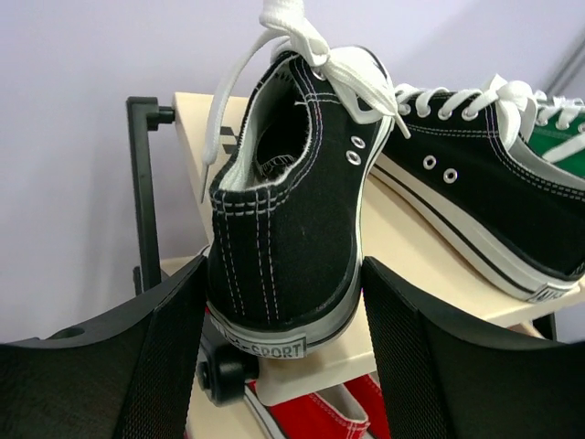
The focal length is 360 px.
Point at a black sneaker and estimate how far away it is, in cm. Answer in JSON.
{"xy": [285, 261], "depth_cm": 11.5}
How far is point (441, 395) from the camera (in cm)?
7.2
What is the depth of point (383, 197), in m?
0.262
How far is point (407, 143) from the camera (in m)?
0.265
